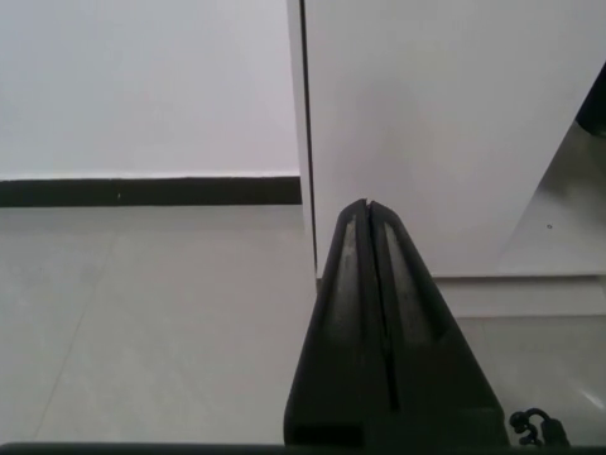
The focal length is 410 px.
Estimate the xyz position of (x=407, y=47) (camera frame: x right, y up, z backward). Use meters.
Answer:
(0.087, 0.151, -0.339)

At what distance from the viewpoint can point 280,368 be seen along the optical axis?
2.167 feet

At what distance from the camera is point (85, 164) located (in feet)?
2.650

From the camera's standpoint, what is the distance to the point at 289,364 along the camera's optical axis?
66.3 cm

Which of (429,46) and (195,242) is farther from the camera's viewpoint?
(195,242)

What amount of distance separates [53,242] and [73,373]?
281mm

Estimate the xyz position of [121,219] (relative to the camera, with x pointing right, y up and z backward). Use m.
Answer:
(-0.365, 0.016, -0.853)

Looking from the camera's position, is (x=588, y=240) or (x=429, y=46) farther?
(x=588, y=240)

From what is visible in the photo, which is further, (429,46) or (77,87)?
(77,87)

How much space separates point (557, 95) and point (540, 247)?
31.6 centimetres

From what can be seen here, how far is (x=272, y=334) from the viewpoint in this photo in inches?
27.41

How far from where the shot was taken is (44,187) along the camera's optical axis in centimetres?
83.7

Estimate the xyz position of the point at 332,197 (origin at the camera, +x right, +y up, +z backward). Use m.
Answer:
(0.034, 0.034, -0.471)

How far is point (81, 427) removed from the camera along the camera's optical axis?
2.048ft

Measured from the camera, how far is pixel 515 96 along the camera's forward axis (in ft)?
1.210

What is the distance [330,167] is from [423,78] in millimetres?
131

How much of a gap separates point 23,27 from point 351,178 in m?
0.552

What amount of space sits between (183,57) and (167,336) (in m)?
0.453

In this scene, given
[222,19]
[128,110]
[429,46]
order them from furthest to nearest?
[128,110] > [222,19] > [429,46]

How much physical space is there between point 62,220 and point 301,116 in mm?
680

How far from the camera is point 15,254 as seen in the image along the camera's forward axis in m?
0.816

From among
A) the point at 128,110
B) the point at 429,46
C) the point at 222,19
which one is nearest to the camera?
the point at 429,46

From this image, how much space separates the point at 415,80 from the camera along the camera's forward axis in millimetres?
361
